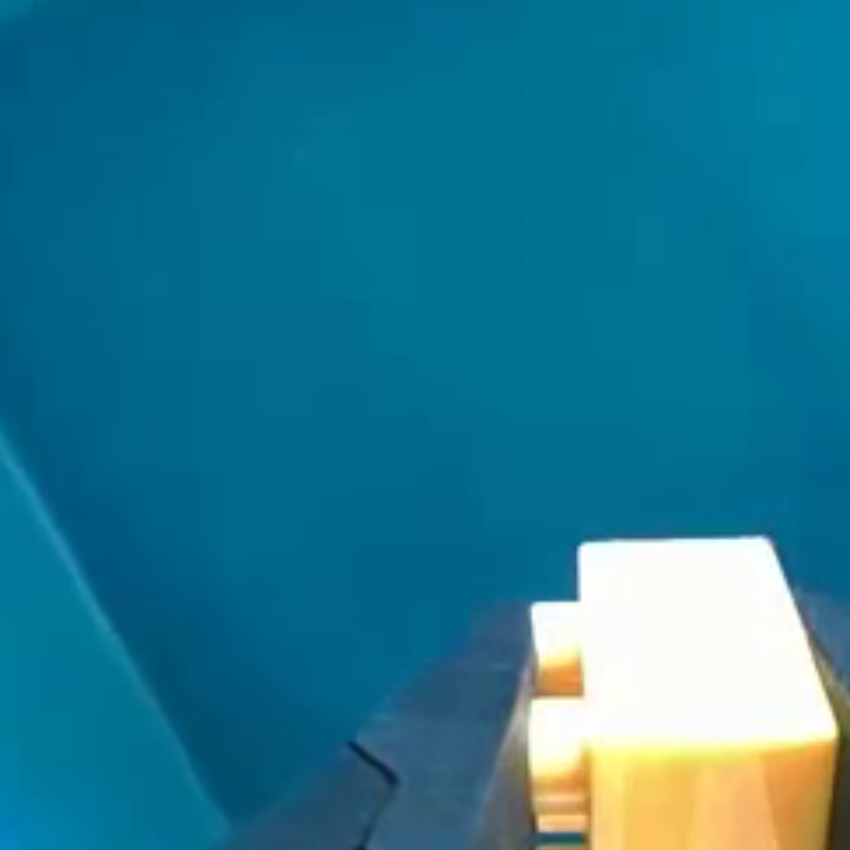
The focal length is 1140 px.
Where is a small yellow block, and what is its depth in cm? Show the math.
Position in the image: (708, 704)
Edges: (588, 789), (829, 784)
Span in pixels = sqrt((829 - 588)^2 + (789 - 784)^2) = 241 px
Real span ≈ 1.8 cm
Depth = focal length * real span / span in pixels = 1140 * 1.8 / 241 = 8.5 cm
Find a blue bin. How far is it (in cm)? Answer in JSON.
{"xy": [148, 232], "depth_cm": 16.1}
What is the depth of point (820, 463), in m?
0.163
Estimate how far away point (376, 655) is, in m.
0.165
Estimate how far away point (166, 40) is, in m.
0.159
